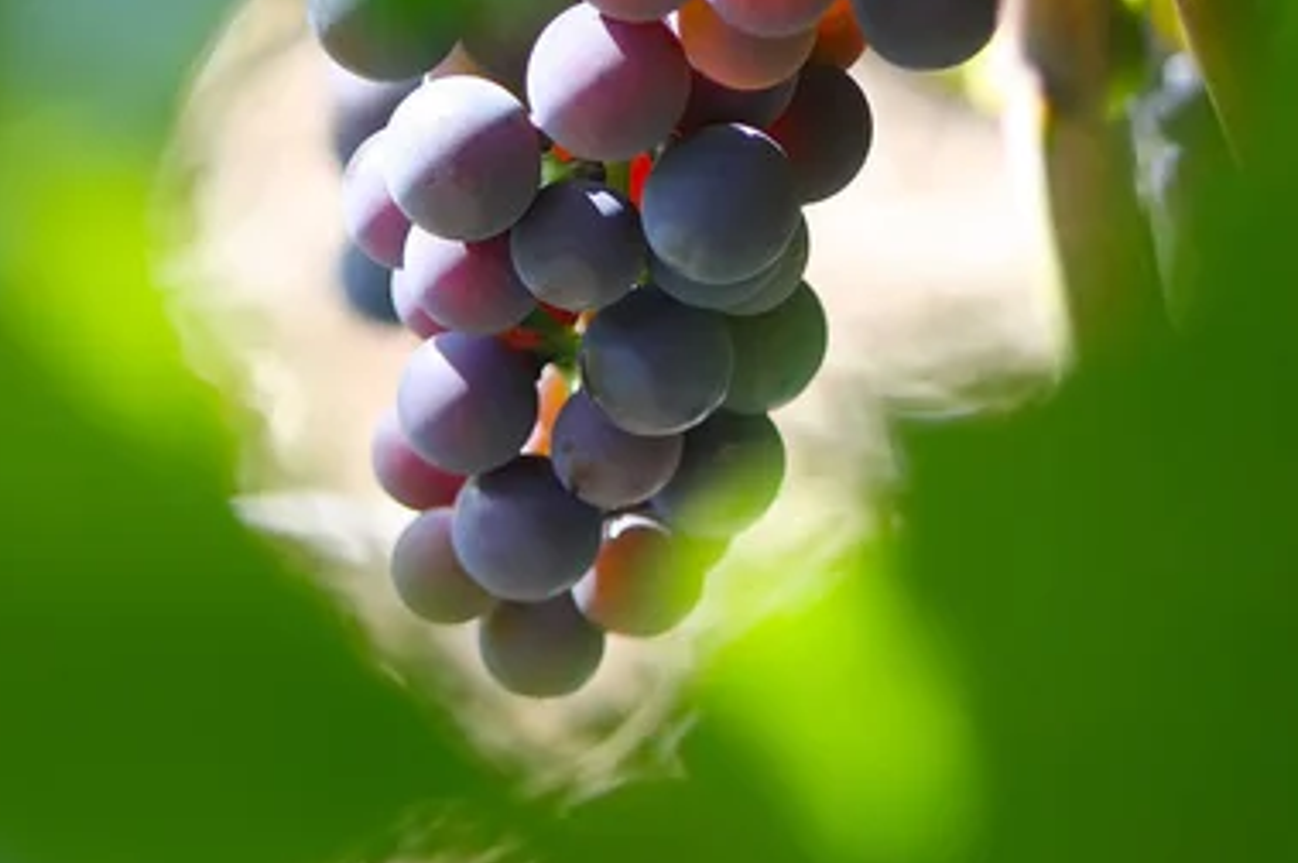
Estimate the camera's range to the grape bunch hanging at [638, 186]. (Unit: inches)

Looks like 13.6 inches.

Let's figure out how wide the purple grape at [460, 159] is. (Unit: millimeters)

16 millimeters

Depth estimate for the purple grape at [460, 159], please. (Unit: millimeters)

Roughly 324 millimeters.

